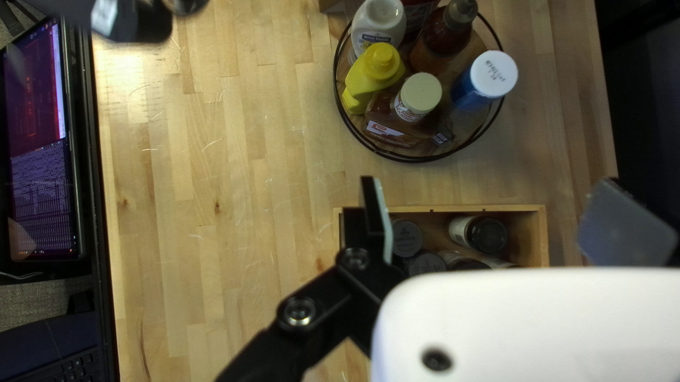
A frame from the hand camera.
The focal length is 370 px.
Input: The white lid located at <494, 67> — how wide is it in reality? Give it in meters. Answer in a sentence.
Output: In reality, the white lid located at <494, 67> is 0.042 m wide.
